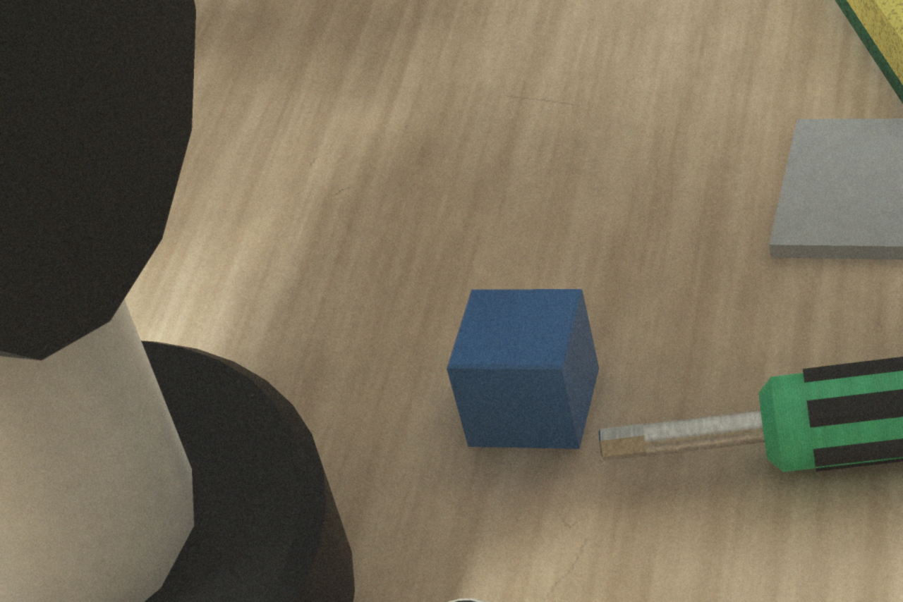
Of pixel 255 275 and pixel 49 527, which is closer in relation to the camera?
pixel 49 527

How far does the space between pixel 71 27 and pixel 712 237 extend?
0.222 meters

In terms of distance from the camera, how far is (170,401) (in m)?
0.485

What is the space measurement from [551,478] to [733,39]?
169 mm

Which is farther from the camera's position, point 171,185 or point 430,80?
point 430,80

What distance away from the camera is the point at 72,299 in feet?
1.223

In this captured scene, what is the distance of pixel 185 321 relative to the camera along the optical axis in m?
0.561

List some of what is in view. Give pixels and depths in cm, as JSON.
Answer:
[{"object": "block", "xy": [524, 368], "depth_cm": 48.3}]

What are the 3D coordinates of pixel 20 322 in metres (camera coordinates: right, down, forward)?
(-0.071, 0.004, 0.358)

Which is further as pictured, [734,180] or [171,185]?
[734,180]

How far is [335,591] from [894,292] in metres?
0.155

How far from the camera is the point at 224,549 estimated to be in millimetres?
447

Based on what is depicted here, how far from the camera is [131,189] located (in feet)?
1.273

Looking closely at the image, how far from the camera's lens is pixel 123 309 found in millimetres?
432

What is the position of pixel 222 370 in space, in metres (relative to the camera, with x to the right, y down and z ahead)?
(-0.051, 0.016, 0.489)

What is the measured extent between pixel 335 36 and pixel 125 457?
0.249 meters

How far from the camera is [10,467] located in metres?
0.402

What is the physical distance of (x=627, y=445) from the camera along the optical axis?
0.477 m
